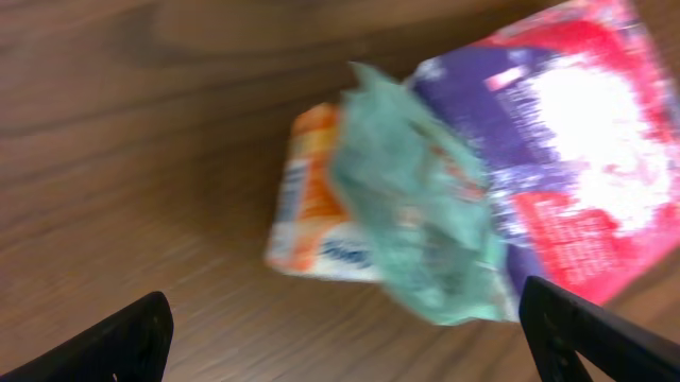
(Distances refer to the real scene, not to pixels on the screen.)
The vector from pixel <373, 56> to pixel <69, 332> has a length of 21.0 cm.
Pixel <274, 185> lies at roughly 18.3 cm from the camera.
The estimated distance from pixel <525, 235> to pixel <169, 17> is 20.7 cm.
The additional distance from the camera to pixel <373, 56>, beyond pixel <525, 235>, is 6.1 cm.
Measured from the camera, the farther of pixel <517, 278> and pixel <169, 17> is pixel <169, 17>.
